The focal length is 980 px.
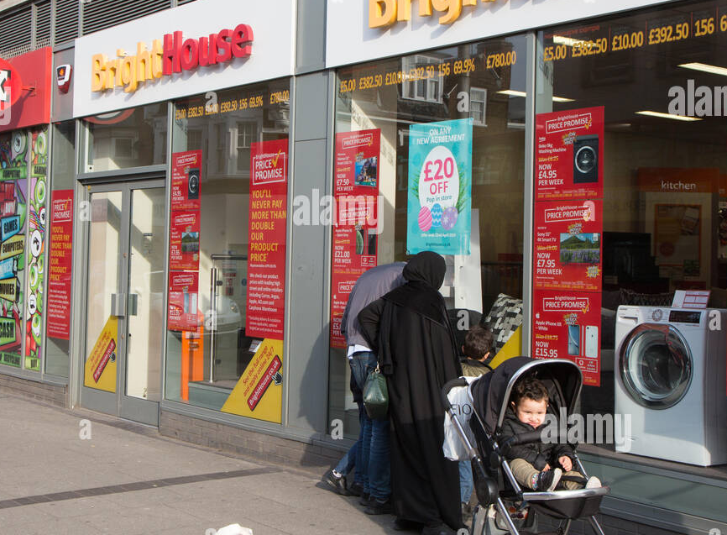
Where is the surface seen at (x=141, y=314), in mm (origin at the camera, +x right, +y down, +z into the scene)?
(-2570, 544, 11323)

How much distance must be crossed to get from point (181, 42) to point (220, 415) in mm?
3921

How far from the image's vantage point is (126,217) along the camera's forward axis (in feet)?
37.6

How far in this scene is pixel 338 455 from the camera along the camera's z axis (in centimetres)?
834

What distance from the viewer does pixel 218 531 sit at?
640cm

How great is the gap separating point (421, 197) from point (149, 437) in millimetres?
4364

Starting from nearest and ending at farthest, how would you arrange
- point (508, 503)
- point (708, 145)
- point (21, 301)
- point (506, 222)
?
1. point (508, 503)
2. point (708, 145)
3. point (506, 222)
4. point (21, 301)

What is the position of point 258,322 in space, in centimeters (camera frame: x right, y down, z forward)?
(-101, 53, 939)

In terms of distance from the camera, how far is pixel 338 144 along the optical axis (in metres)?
8.64

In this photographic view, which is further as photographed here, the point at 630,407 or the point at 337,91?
the point at 337,91

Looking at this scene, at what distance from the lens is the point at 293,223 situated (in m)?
9.01

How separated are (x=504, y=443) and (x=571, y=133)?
9.08 ft

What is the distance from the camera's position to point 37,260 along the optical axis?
12.9 m

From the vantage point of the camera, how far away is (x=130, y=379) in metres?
11.3

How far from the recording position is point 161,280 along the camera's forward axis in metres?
10.9

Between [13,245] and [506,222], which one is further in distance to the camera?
[13,245]

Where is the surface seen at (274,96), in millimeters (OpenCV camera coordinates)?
(-853, -1632, 9322)

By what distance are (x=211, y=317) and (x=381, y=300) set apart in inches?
145

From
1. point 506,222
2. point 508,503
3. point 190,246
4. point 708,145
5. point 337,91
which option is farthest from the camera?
point 190,246

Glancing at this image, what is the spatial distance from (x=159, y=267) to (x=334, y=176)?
3232mm

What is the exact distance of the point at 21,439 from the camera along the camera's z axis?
9750mm

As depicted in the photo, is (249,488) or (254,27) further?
(254,27)

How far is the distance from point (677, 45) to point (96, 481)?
5480 mm
